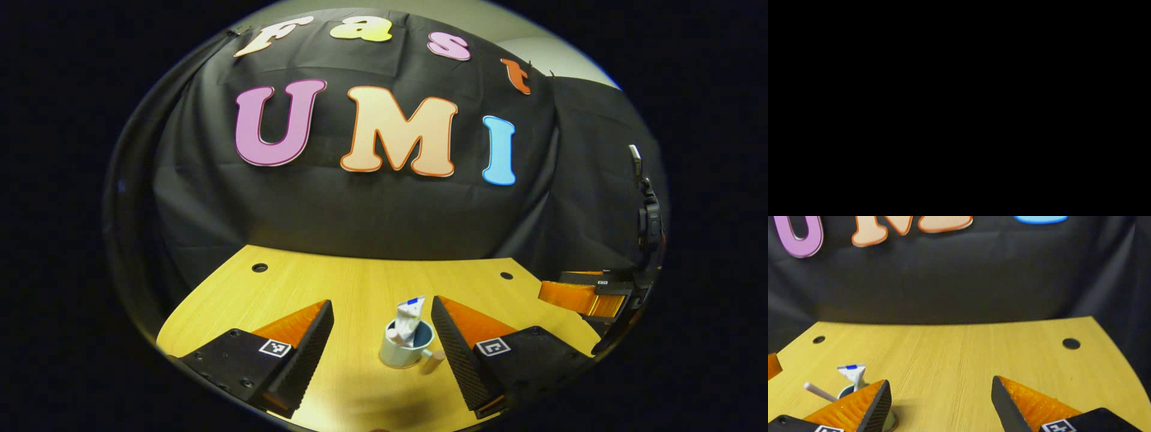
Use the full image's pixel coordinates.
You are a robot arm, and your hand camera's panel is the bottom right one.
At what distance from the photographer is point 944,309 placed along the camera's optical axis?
64.4 centimetres

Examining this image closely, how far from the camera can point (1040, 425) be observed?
86 millimetres

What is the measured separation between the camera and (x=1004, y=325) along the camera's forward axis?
2.085 ft

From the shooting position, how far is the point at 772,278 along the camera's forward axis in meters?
0.482

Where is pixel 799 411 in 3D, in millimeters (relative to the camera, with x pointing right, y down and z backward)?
(-382, 271, -331)

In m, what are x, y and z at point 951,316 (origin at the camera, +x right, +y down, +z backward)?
(-0.026, -0.026, -0.659)

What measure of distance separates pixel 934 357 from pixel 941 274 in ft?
0.895

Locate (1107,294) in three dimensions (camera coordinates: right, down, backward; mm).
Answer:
(501, -89, -530)

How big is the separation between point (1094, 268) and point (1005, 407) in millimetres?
606

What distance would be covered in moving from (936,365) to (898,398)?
0.465 ft

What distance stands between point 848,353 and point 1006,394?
1.880 feet

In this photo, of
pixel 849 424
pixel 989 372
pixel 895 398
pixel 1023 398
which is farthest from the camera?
pixel 989 372

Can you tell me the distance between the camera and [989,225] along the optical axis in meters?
0.468

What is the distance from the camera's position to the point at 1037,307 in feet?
2.011

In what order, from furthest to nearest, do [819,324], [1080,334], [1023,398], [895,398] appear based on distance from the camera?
[819,324]
[1080,334]
[895,398]
[1023,398]

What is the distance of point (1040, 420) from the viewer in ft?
0.303

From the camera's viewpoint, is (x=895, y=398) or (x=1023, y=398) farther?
(x=895, y=398)

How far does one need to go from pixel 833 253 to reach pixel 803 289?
8.41 inches

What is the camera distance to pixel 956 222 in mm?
470

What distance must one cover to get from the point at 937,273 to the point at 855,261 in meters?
0.279

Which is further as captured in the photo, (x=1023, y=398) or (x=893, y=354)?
(x=893, y=354)

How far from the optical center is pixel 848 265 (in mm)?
561

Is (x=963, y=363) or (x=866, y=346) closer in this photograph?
(x=963, y=363)
